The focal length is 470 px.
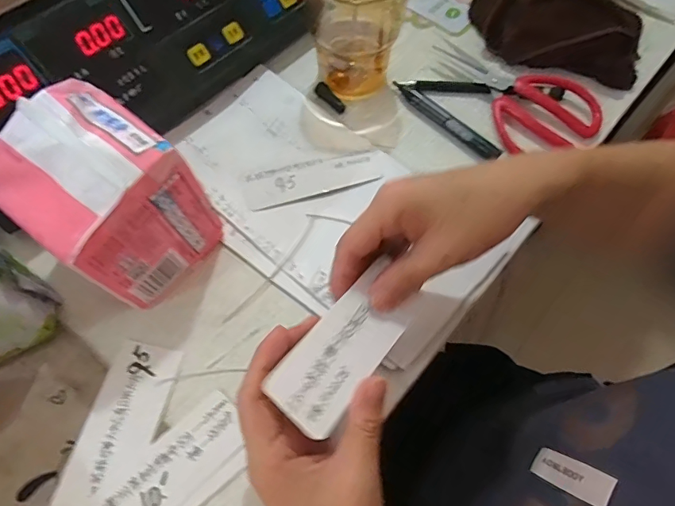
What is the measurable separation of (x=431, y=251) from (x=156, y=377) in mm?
201

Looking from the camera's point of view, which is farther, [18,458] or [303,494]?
[18,458]

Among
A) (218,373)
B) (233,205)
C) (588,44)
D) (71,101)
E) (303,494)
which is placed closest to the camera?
(303,494)

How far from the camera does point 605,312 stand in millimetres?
1291

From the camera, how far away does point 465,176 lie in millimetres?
254

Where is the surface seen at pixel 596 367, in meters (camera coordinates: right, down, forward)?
(0.732, 0.324, 1.332)

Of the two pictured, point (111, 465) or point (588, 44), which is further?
point (588, 44)

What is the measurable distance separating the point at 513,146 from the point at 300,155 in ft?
0.604

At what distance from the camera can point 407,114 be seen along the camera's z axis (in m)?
0.428

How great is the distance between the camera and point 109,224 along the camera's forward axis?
26.5cm

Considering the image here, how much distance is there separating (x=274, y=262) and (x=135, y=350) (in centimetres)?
11.4

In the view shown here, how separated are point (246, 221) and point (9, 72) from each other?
191mm

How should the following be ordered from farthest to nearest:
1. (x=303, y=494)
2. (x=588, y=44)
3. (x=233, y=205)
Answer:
(x=588, y=44)
(x=233, y=205)
(x=303, y=494)

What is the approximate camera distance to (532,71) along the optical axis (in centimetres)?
45.1

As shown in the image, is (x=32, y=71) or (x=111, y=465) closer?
(x=111, y=465)

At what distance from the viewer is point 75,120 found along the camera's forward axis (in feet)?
0.899

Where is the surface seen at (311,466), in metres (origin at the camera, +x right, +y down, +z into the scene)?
(-0.013, 0.109, 0.241)

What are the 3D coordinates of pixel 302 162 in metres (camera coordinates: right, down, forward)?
(-0.030, -0.077, 0.398)

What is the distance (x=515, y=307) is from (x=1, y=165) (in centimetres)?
117.4

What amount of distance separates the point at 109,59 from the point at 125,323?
0.201 meters

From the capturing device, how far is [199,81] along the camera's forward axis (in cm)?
40.3

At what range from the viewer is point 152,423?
30.3 cm

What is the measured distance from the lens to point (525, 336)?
1.241 m
